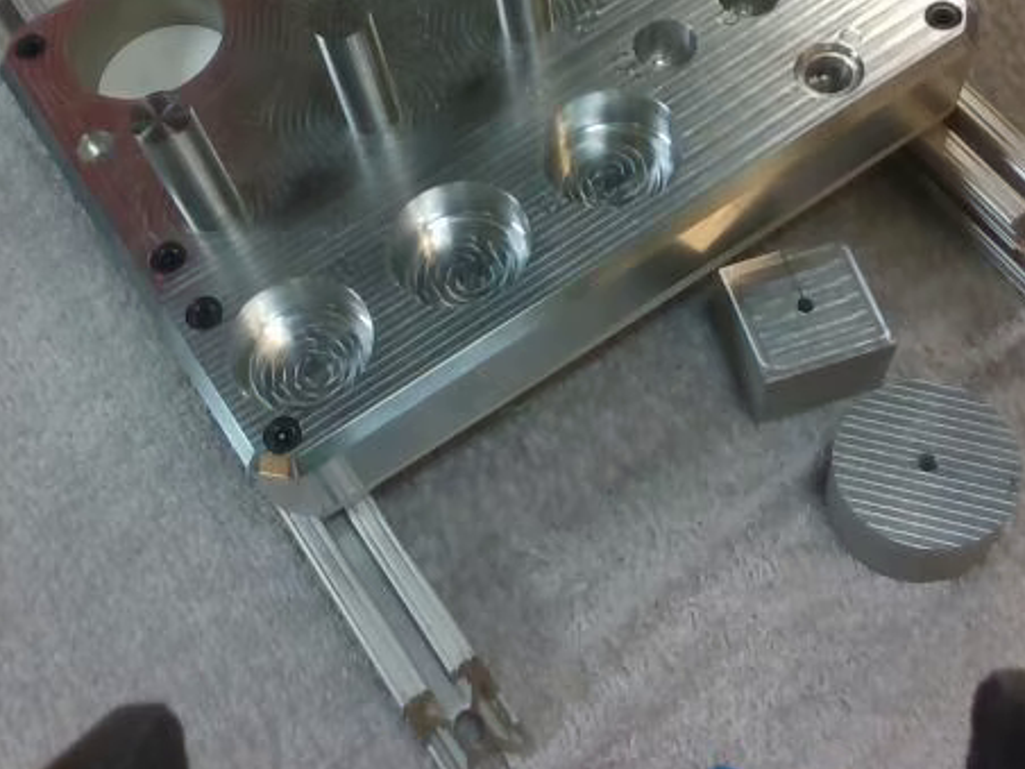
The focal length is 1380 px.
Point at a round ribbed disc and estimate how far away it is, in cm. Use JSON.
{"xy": [926, 475], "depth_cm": 37.1}
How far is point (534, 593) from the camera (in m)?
0.398
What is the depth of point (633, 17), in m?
0.413
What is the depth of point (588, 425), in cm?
41.9
